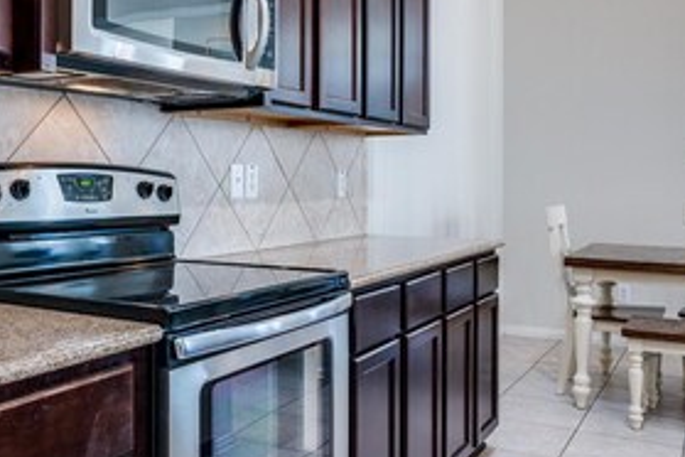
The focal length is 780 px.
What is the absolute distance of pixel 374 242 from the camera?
10.2 ft

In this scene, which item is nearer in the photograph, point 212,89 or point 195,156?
point 212,89

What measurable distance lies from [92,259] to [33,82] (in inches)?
17.7

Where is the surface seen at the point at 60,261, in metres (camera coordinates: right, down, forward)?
(-0.66, 0.08, 1.77)

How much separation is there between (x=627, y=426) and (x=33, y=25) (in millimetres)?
3270

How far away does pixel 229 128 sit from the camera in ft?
8.30

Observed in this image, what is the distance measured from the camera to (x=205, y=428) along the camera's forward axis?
1443 millimetres

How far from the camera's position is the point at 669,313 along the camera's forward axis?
16.8 ft

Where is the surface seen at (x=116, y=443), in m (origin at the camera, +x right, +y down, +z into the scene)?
(-0.37, 0.35, 1.26)

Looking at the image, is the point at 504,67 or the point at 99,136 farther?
the point at 504,67

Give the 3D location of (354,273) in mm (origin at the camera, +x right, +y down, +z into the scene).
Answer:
(25, 118, 2107)

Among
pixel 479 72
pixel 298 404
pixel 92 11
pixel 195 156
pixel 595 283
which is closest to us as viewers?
pixel 92 11

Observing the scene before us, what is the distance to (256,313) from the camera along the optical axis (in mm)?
1578

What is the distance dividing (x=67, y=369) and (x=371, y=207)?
98.4 inches

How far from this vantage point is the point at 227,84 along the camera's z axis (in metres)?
1.91

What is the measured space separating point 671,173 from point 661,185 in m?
0.10

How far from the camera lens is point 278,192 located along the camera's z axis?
2807mm

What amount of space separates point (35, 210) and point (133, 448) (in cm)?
66

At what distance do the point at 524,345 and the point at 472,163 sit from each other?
1.27 m

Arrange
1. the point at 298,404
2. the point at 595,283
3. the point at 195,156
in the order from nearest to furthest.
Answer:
the point at 298,404 < the point at 195,156 < the point at 595,283

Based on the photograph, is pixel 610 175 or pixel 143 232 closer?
pixel 143 232

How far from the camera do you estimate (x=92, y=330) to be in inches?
49.9

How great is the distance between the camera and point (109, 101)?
6.55 feet
